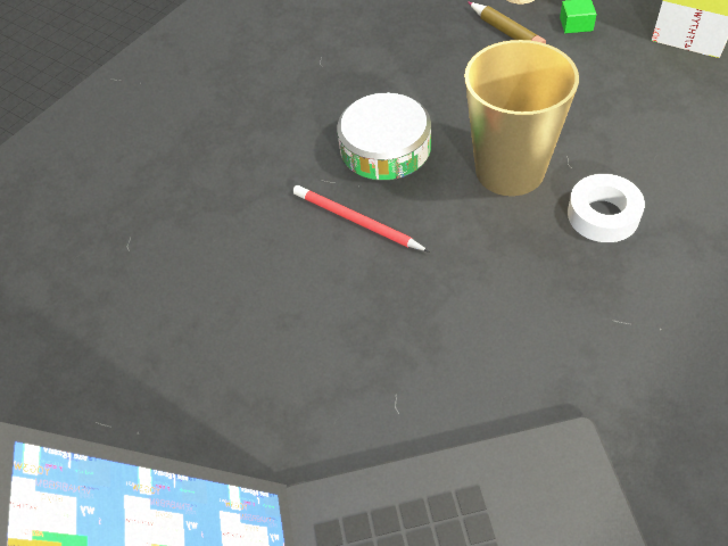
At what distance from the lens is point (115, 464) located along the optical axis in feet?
1.282

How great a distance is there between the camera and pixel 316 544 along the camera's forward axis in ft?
1.534

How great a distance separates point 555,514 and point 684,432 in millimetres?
114

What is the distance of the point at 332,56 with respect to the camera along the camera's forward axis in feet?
2.518

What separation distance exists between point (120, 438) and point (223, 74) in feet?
1.320

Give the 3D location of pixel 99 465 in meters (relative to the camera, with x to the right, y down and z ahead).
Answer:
(-0.138, 0.101, 0.382)

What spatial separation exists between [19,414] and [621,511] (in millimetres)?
436

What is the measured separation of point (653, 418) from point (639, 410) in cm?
1.0

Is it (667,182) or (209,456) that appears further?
(667,182)

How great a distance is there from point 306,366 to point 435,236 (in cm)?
15.9

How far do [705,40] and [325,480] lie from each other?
0.560 meters

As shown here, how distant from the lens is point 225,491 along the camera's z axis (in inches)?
17.49

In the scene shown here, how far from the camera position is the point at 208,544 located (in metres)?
0.413

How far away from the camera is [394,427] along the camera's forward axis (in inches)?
20.56

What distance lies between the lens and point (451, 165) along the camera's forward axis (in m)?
0.664

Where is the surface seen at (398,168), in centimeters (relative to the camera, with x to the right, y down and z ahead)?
(3.1, -9.2, 64.5)

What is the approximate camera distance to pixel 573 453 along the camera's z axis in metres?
0.488

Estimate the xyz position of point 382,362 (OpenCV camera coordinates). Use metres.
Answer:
(0.014, 0.068, 0.553)

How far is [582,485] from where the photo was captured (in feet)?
1.560
